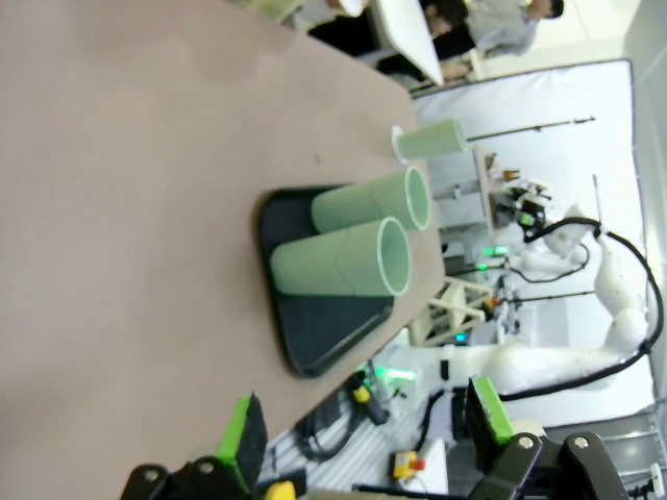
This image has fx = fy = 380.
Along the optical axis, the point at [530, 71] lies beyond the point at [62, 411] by 2.2 meters.
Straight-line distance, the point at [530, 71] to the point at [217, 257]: 2.9 meters.
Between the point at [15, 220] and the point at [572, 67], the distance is 3.2 meters.
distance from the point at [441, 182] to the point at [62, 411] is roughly 2.8 meters
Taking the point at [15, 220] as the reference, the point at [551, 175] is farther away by 2.5 meters.
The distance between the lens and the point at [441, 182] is 2.8 meters.
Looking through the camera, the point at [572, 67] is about 2.2 meters away.
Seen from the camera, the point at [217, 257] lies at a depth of 0.4 meters.
